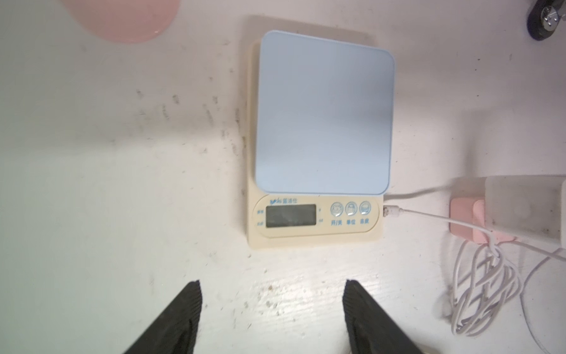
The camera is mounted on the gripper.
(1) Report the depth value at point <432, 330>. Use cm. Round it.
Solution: around 26 cm
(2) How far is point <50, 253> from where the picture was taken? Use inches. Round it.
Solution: around 7 in
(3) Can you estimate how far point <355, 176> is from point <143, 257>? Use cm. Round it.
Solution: around 20 cm
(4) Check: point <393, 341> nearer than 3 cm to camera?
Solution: no
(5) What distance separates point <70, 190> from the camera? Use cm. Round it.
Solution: around 17 cm
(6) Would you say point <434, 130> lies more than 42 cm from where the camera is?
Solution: no
